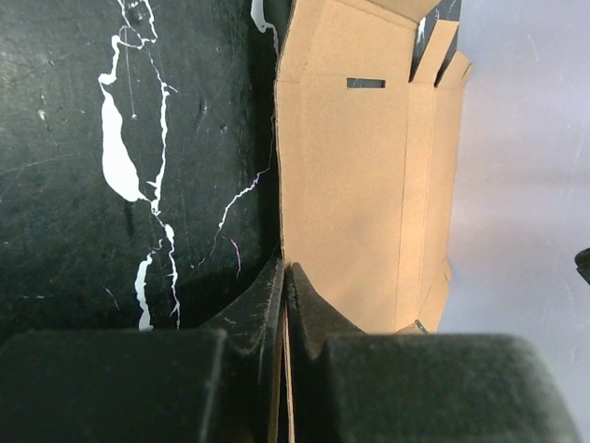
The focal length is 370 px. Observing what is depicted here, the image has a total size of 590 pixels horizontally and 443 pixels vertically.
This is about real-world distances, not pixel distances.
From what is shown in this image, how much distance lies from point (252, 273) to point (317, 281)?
0.052 meters

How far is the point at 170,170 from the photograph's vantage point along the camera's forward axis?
0.103 m

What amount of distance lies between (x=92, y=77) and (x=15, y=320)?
56 mm

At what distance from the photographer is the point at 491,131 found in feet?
1.284

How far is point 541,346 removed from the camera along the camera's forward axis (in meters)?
0.424

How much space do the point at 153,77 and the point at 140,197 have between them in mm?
31

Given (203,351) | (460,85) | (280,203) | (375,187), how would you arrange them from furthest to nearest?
(460,85) → (375,187) → (280,203) → (203,351)

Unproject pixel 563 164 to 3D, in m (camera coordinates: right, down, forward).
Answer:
(0.268, -0.057, 0.366)

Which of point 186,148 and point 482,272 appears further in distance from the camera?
point 482,272

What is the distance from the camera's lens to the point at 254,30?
0.122 meters

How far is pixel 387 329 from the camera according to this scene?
28.6 centimetres

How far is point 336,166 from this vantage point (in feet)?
0.602

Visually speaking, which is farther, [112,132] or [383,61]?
[383,61]

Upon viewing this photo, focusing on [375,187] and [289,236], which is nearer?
[289,236]

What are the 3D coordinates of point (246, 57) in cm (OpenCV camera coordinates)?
(-1.6, -5.4, 12.0)

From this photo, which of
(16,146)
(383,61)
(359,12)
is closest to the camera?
(16,146)

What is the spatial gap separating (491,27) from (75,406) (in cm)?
45.0

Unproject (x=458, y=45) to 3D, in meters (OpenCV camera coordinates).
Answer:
(0.171, -0.185, 0.383)

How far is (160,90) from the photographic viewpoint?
9.6 cm

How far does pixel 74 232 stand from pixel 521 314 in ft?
1.568

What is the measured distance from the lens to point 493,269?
429 mm

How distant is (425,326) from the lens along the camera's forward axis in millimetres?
336
